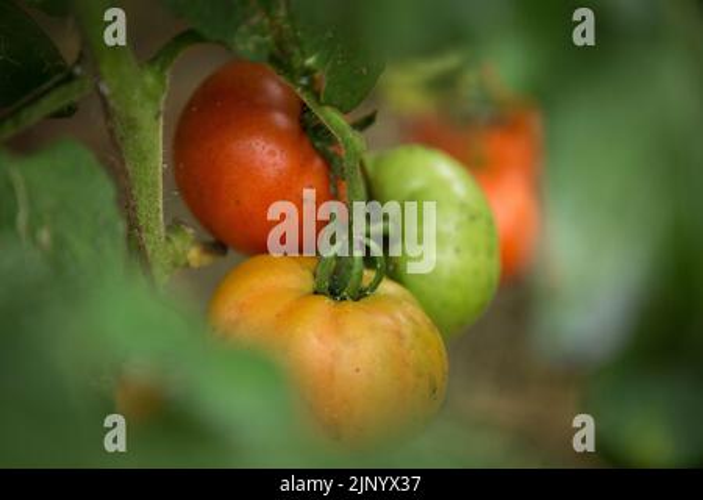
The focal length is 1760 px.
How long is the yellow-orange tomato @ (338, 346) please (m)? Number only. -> 0.069
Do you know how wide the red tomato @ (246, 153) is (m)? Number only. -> 0.057
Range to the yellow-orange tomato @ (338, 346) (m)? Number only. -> 0.486
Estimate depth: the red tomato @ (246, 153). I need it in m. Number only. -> 0.522
